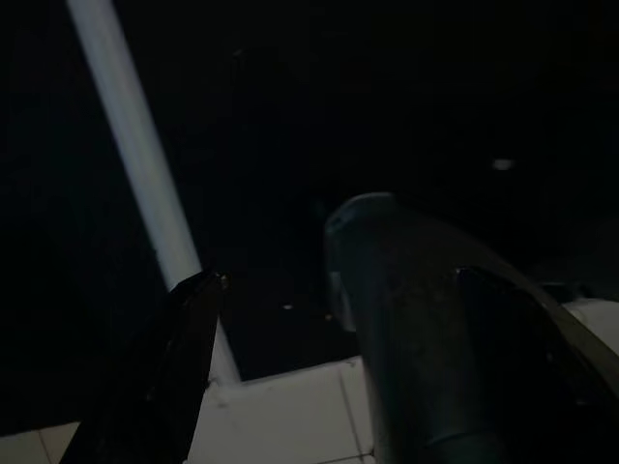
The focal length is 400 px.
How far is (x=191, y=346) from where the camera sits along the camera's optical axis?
8.3 cm

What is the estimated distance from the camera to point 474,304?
9.9cm

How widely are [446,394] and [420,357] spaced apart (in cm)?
1.3

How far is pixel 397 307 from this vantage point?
137 millimetres

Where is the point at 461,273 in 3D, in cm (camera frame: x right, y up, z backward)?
(4.0, -1.2, -10.7)

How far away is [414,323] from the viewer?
0.419 ft

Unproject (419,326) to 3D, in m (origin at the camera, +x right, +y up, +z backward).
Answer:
(0.034, -0.030, -0.125)

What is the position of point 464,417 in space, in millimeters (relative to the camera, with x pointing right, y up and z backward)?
(37, -45, -95)

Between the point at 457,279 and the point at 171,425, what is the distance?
7.9cm

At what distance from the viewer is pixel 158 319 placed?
82 millimetres

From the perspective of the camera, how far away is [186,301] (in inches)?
3.38

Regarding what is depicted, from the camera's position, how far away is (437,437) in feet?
0.319

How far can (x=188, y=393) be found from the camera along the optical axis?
82 millimetres

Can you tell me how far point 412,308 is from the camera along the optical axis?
133 mm
